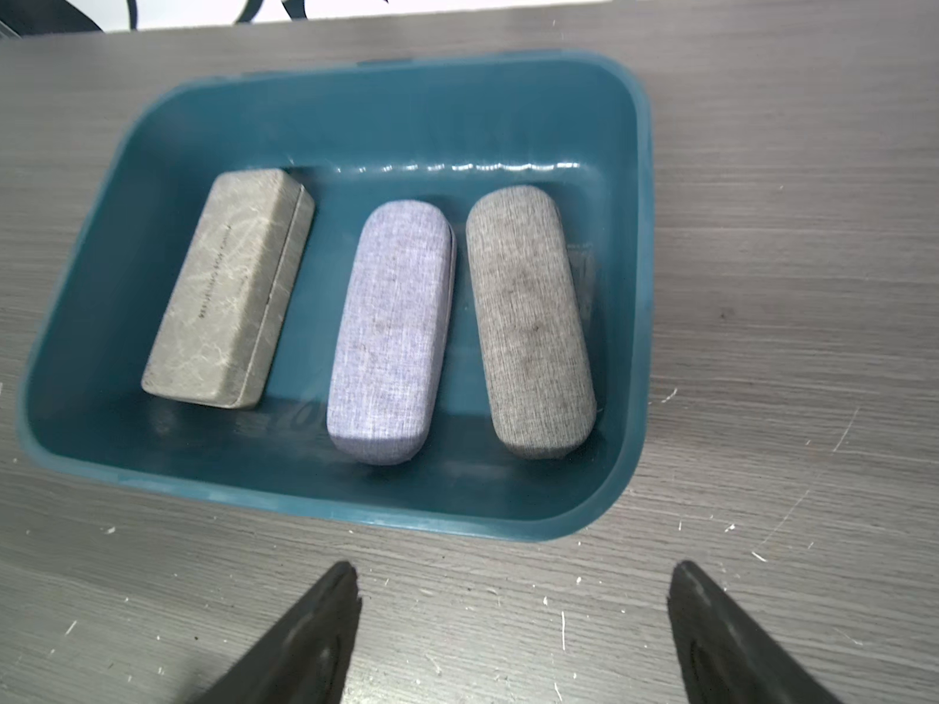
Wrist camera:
How should the TCP move, along its own three axes, to reach the grey-brown case near x=530, y=322, in m? A rough figure will do. -> Looks like 0.00 m to the right, 0.01 m up and 0.13 m forward.
In your own frame, how far and which ways do you need to move to touch the beige case near x=228, y=290, in m? A rough figure will do. -> 0.19 m to the left, 0.01 m up and 0.17 m forward to get there.
Check which is nearer my gripper tips — the dark teal tray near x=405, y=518 or the lilac case near x=389, y=331. -> The dark teal tray, it's closer.
